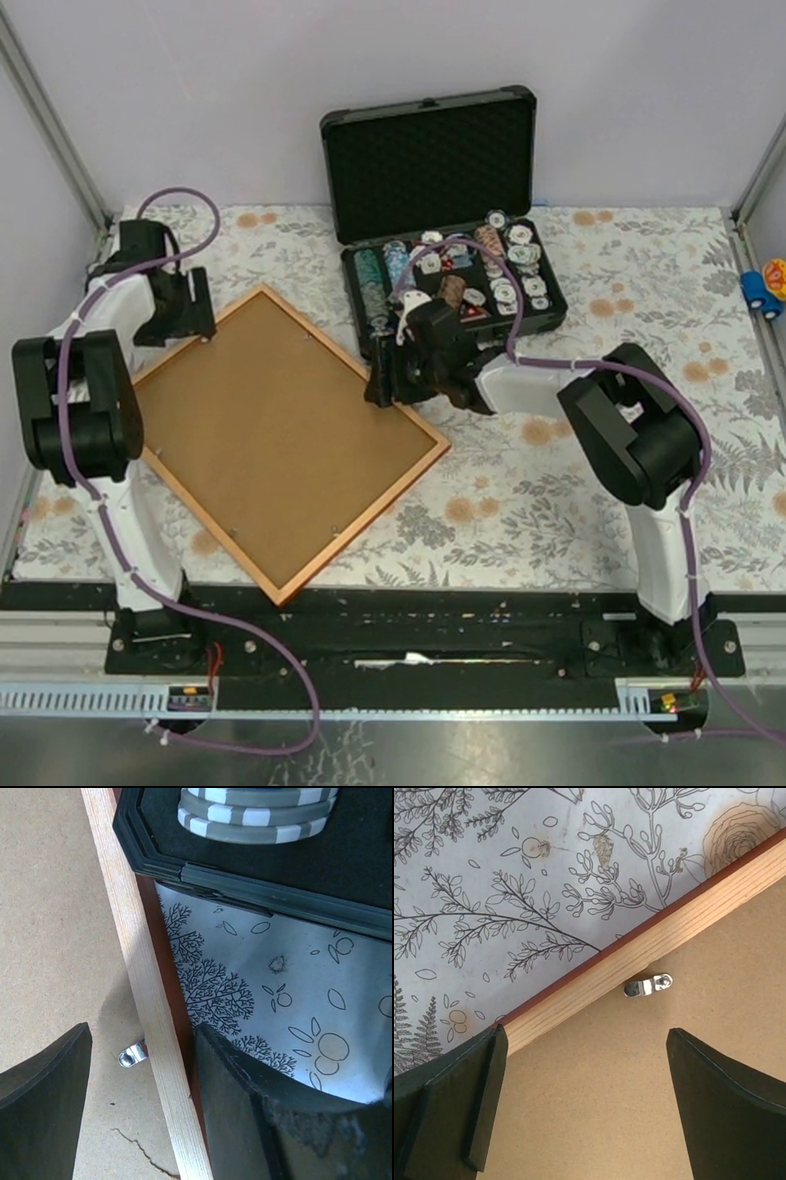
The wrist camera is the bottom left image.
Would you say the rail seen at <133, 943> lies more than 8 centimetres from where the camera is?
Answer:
Yep
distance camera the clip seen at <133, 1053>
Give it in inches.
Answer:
6.0 inches
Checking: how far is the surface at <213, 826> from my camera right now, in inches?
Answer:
3.4 inches
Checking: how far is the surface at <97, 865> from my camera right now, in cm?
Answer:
15.4 centimetres
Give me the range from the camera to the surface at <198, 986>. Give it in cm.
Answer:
15.3 centimetres
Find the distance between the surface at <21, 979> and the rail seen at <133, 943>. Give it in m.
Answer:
0.072 metres
